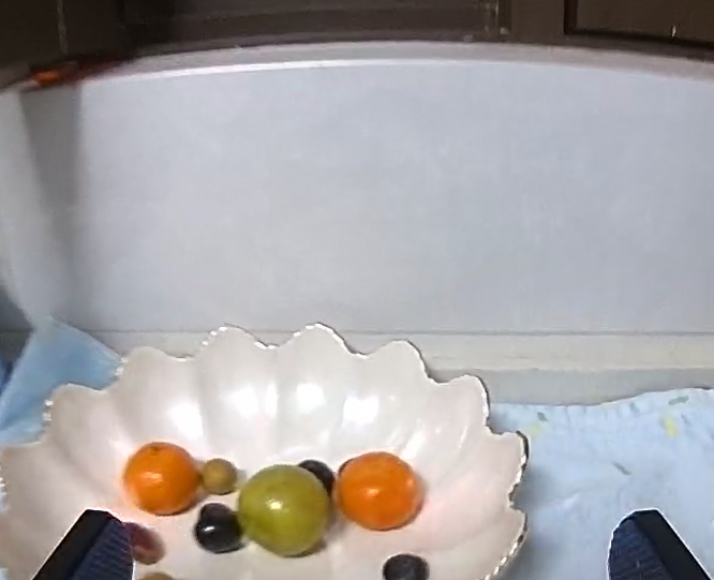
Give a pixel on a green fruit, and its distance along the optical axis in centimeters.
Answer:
[284,509], 32.4 centimeters

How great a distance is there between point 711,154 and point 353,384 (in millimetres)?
284

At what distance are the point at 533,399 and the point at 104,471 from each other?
0.294m

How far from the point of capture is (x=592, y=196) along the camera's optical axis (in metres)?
0.408

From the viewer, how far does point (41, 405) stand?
0.454 meters

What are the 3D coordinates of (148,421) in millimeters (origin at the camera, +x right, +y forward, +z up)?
(-138, 414, -86)

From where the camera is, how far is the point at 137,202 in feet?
1.423

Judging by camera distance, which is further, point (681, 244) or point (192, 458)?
point (681, 244)

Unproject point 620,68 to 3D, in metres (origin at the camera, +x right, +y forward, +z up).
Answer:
(0.165, 0.379, 0.142)

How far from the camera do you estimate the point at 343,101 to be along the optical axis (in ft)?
1.300

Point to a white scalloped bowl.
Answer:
[298,340]

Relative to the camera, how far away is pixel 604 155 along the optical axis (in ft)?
1.300

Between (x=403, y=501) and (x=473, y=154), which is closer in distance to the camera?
(x=403, y=501)

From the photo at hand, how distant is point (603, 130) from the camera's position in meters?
0.389

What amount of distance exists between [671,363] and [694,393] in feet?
0.127

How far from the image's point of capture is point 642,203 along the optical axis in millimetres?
406

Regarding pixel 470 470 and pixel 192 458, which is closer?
pixel 470 470

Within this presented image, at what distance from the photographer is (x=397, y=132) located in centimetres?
40.3

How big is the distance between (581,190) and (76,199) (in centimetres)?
34.3
